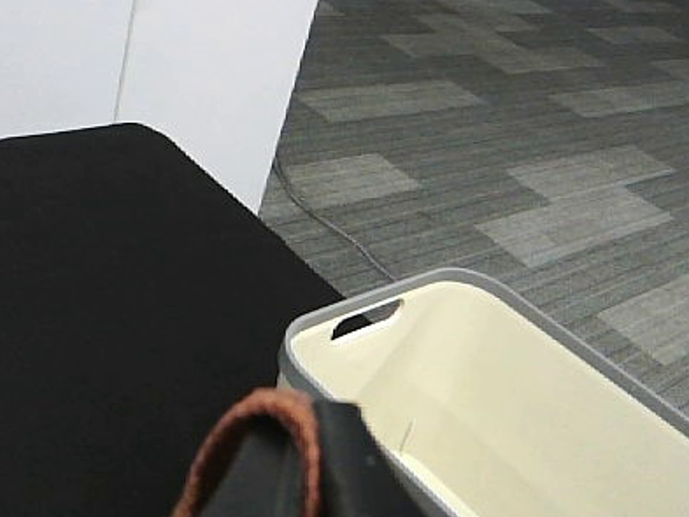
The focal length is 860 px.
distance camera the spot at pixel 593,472 0.729 m.
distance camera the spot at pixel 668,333 2.607 m.
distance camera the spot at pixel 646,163 3.714 m.
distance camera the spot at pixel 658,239 3.125 m.
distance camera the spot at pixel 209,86 1.390 m.
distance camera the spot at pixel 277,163 2.845 m.
